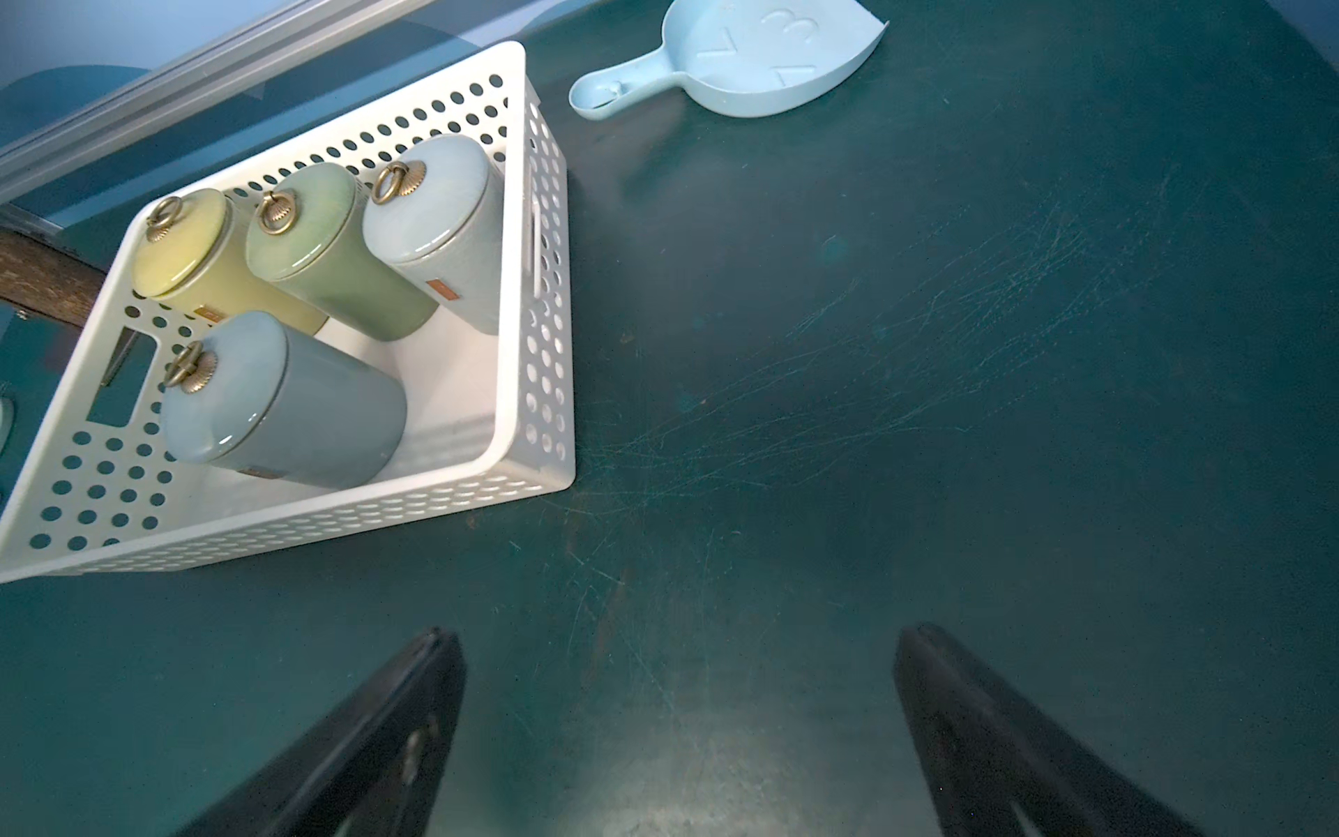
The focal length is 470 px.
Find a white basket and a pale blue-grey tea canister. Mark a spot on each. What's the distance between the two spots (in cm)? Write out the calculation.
White basket: at (504, 390), depth: about 20.8 cm
Pale blue-grey tea canister: at (276, 408), depth: about 24.8 cm
Offset across the image: about 13.5 cm
Depth offset = 24.8 - 20.8 = 4.0 cm
Straight-line distance = sqrt(offset across the image^2 + depth offset^2) = sqrt(13.5^2 + 4.0^2) = 14.1 cm
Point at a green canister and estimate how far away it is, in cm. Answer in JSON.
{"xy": [309, 254], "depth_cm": 27.6}
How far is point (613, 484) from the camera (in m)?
0.264
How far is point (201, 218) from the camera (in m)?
0.311
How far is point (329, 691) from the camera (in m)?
0.270
